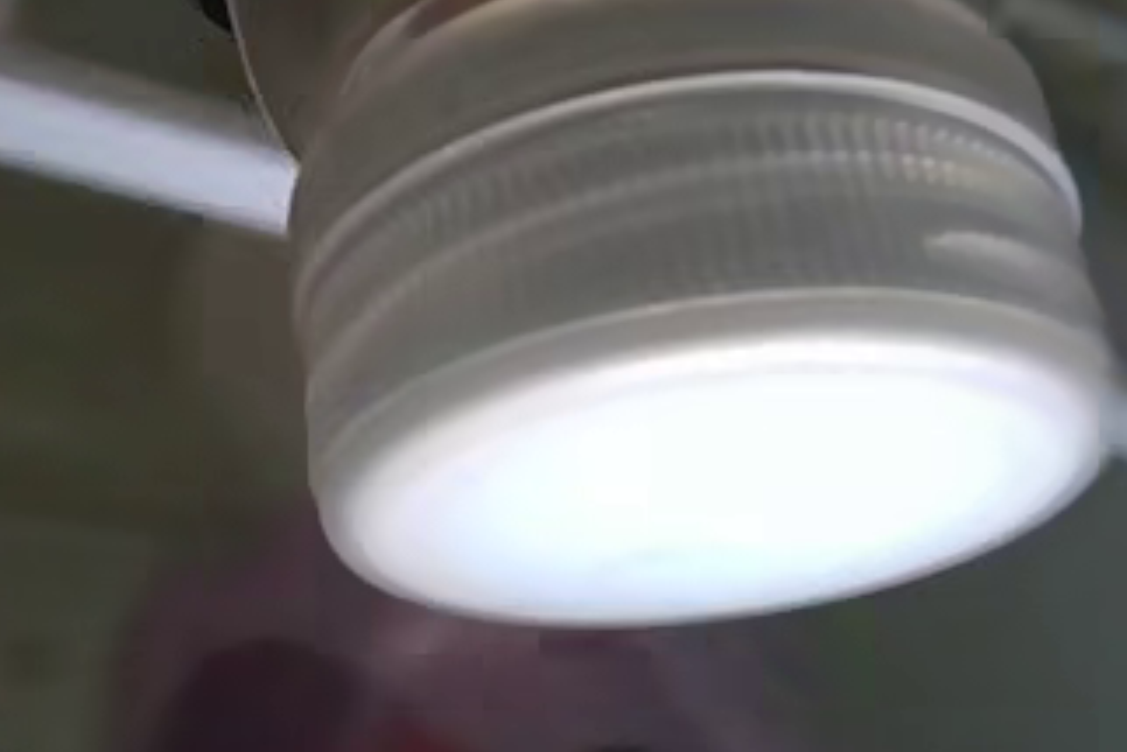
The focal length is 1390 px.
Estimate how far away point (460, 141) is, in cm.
6.1
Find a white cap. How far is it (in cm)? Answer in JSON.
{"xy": [694, 309], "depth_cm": 5.5}
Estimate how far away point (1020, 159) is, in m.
0.062
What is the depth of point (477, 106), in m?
0.061
